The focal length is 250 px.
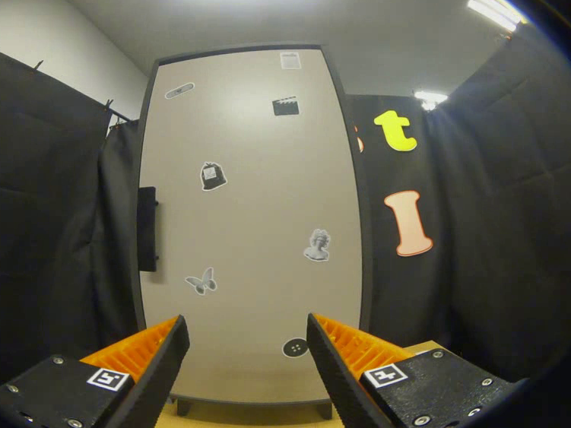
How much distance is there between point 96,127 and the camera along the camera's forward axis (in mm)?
1065

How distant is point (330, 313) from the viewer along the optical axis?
0.344m

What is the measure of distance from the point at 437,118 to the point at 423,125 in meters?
0.094

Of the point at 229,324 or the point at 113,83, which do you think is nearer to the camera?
the point at 229,324

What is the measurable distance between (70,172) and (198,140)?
1183 millimetres

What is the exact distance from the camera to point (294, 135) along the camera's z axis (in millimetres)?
372

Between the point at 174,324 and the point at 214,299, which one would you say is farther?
the point at 214,299

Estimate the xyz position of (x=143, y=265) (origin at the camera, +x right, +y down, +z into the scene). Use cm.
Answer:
(-20.8, 9.0, 30.9)

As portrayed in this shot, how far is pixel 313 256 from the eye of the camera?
353 millimetres

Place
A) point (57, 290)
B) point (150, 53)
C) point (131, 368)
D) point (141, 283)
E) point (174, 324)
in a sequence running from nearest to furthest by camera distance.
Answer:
1. point (131, 368)
2. point (174, 324)
3. point (141, 283)
4. point (57, 290)
5. point (150, 53)

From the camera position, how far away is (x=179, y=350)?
120 mm

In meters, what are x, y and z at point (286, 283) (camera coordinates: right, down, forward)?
(0.003, 0.116, 0.348)

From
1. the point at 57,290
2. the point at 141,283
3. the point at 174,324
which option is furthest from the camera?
the point at 57,290

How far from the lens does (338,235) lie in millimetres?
356

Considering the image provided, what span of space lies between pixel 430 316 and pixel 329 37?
8.255 feet

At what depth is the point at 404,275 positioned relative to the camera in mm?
937

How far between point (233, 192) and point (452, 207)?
0.941 meters

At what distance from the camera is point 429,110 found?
3.318 feet

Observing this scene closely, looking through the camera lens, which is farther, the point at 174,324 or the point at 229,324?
the point at 229,324

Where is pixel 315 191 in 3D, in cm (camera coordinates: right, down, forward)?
(4.5, -3.7, 36.2)

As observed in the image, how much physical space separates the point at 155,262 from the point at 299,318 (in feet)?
0.782

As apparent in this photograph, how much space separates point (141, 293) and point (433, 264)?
1.014 metres

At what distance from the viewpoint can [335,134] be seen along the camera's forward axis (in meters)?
0.372
